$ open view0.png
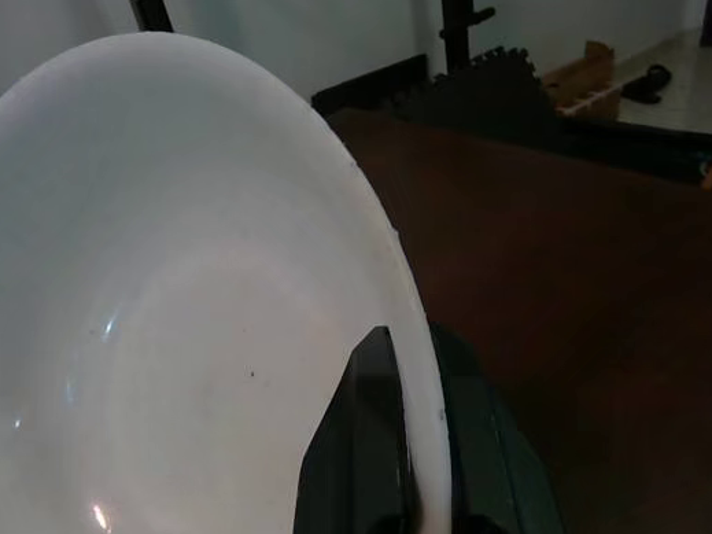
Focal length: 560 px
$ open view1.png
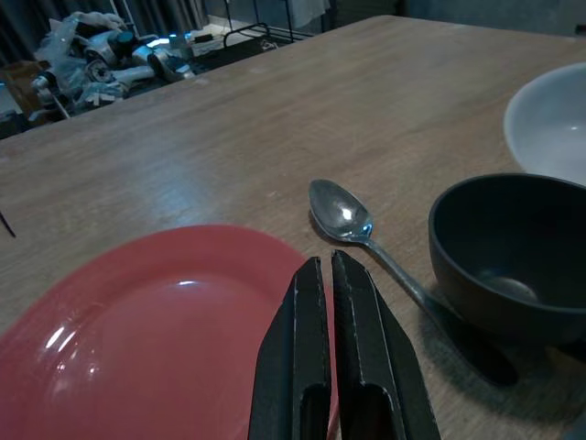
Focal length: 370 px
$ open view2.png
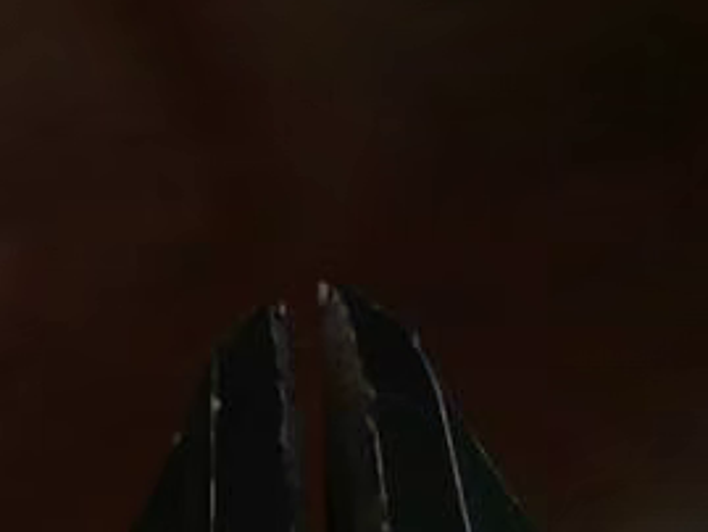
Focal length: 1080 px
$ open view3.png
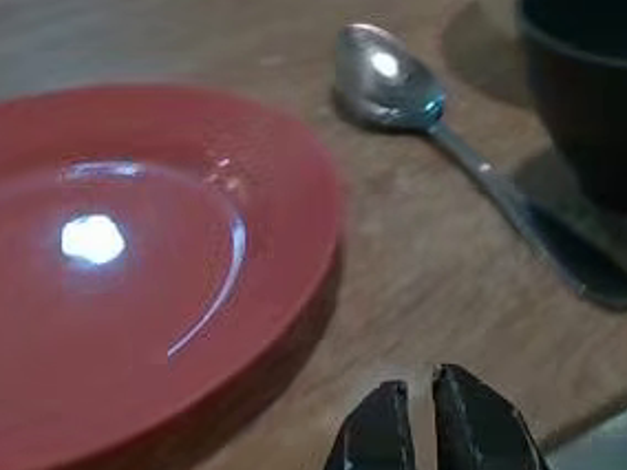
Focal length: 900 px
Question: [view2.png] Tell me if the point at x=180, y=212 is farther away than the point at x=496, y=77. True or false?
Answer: false

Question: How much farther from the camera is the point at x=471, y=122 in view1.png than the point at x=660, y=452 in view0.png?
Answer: 14.9 cm

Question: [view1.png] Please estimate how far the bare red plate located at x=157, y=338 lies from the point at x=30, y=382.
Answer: around 6.7 cm

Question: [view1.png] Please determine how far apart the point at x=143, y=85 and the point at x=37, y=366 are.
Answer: around 136.0 cm

